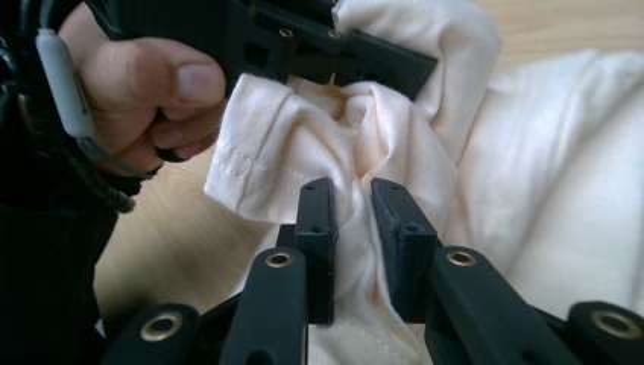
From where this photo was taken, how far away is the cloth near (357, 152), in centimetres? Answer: The cloth near (357, 152) sits about 11cm away.
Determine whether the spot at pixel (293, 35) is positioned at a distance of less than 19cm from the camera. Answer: yes
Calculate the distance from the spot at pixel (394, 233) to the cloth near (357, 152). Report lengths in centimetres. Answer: 4cm or so.
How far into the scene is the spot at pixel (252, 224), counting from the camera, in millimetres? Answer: About 249mm.
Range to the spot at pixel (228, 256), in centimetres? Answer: About 24cm.
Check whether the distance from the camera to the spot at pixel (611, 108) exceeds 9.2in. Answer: no
